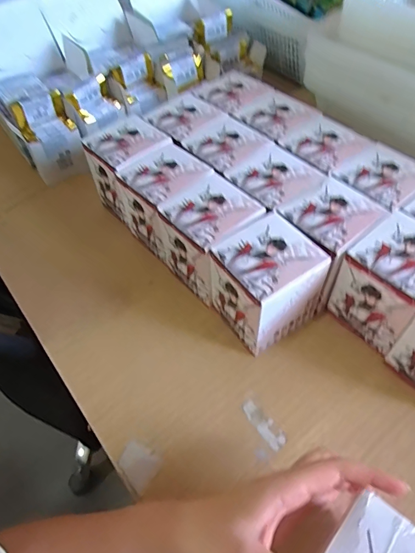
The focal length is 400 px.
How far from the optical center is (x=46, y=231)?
70.7cm

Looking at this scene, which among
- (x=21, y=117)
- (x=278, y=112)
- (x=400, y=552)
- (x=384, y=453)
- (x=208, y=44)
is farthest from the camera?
(x=208, y=44)

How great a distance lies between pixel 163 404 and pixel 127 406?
3.8cm

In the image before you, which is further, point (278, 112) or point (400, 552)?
point (278, 112)

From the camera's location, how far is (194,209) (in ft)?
1.370

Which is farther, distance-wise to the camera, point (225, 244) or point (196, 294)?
point (196, 294)

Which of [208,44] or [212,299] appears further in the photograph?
[208,44]

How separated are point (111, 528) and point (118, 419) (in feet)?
0.347

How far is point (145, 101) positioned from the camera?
64.0 cm

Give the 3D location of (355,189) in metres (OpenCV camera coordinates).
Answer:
(0.161, -0.095, 0.430)

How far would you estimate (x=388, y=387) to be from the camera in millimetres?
408

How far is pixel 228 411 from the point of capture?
1.311 ft

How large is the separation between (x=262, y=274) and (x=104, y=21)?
0.612 meters

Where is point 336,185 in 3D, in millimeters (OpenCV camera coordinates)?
(141, -99, 432)

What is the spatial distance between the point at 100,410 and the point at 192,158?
30.0cm

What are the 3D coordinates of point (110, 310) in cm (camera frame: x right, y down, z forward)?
(-11.6, 4.0, 47.1)

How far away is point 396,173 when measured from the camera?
43.8 centimetres

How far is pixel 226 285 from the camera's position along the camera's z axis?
396 millimetres

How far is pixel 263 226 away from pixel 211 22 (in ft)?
1.510

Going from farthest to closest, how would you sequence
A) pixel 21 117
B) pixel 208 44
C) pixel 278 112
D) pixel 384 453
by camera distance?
pixel 208 44
pixel 21 117
pixel 278 112
pixel 384 453

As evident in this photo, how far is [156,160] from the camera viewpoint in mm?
469

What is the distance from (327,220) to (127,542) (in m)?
0.334

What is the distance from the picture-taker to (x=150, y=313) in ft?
1.546
